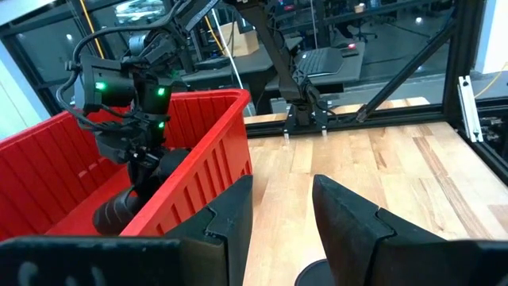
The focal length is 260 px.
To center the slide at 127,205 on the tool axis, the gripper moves 23.8 cm to the left and 19.7 cm down.
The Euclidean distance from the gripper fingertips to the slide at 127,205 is 42.4 cm.
